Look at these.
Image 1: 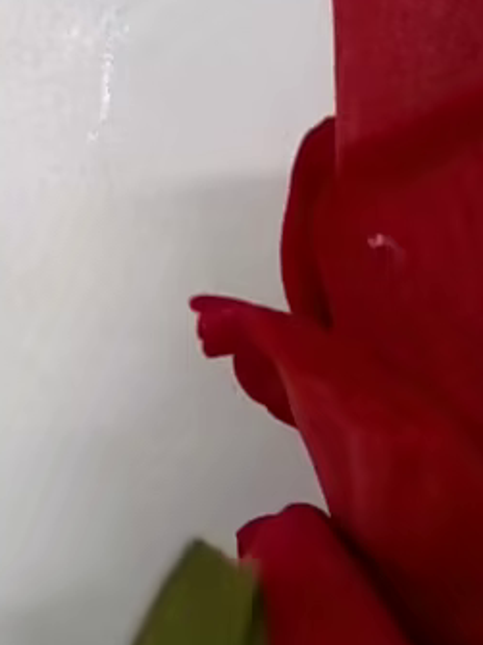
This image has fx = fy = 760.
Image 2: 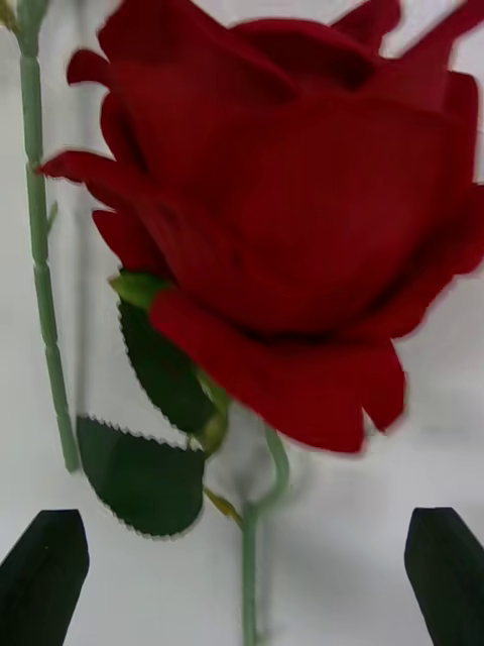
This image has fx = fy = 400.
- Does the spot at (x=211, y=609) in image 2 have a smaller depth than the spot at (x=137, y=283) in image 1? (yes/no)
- No
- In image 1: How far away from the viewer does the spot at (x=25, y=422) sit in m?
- 0.110 m
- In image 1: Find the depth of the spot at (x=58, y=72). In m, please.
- 0.111 m
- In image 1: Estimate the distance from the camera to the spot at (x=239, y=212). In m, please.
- 0.105 m
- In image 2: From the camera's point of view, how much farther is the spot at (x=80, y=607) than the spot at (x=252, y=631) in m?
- 0.045 m
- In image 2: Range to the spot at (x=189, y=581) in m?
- 0.175 m
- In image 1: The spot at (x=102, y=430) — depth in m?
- 0.108 m
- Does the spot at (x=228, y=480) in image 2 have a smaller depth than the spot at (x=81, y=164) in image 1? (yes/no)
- No
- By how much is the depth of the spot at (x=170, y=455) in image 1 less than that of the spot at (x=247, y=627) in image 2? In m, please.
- 0.060 m
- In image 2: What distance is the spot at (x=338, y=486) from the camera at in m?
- 0.136 m
